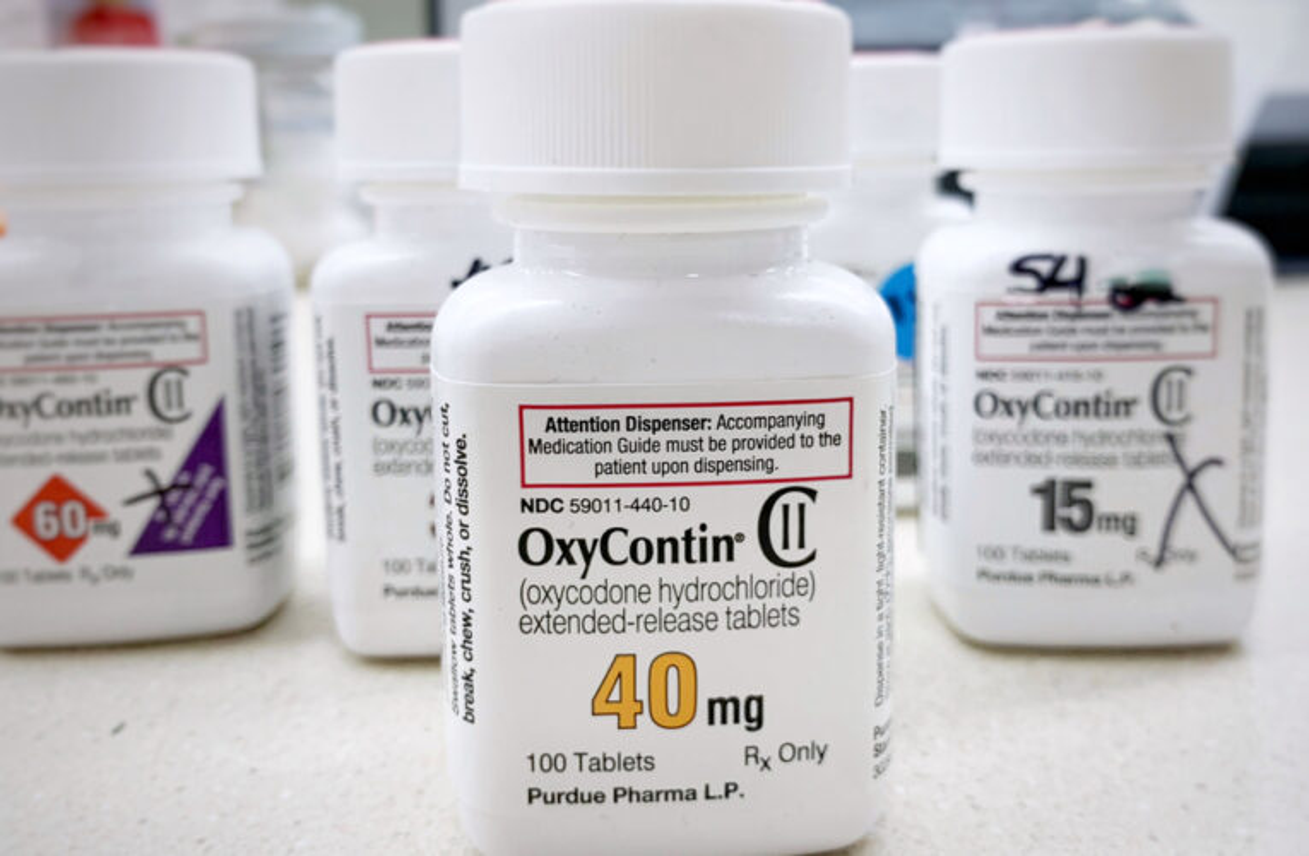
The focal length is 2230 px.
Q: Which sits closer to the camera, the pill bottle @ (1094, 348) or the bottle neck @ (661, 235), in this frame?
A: The bottle neck
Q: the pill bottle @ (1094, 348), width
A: 0.045 m
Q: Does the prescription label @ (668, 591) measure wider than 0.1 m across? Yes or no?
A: No
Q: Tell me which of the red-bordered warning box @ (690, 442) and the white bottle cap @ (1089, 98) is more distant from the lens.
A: The white bottle cap
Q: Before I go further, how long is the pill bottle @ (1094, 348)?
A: 0.080 m
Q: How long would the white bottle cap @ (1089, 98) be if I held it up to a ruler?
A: 0.036 m
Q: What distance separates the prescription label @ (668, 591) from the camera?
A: 0.232 m
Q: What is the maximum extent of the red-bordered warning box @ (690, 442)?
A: 0.034 m
